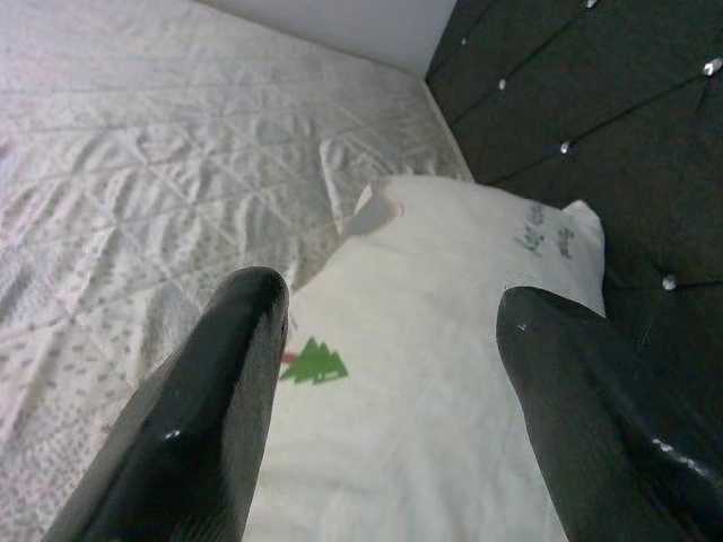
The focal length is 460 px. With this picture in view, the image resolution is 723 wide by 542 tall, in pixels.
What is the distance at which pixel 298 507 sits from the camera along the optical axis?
257mm

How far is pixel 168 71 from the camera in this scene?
0.813 meters

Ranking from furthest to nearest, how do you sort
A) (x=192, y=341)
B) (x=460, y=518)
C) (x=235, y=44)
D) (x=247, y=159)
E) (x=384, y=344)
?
1. (x=235, y=44)
2. (x=247, y=159)
3. (x=384, y=344)
4. (x=460, y=518)
5. (x=192, y=341)

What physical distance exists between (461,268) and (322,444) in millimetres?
202

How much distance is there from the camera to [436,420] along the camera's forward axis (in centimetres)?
29.1

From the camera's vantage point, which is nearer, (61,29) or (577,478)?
(577,478)

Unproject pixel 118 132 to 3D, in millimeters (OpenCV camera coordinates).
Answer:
(-348, -191, 637)

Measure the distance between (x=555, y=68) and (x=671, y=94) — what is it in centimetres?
24.5

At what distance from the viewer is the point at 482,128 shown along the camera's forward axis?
36.88 inches

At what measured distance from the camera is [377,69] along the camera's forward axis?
1.198 meters

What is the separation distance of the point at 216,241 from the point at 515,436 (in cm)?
40.9

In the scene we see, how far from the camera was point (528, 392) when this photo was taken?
0.091m

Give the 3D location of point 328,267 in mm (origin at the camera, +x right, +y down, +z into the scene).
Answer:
(-37, -3, 428)

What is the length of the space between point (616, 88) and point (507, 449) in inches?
21.92

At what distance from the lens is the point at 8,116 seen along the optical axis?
0.582 m

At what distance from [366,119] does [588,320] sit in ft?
3.092

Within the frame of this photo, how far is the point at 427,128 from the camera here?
40.97 inches

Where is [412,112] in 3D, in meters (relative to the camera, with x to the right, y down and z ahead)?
(0.105, -0.369, 1.076)

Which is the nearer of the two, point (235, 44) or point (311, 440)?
point (311, 440)

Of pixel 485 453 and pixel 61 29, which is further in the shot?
pixel 61 29

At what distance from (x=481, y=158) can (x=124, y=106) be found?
63.8 cm

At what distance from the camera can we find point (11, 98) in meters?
0.610

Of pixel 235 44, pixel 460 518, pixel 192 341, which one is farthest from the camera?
pixel 235 44
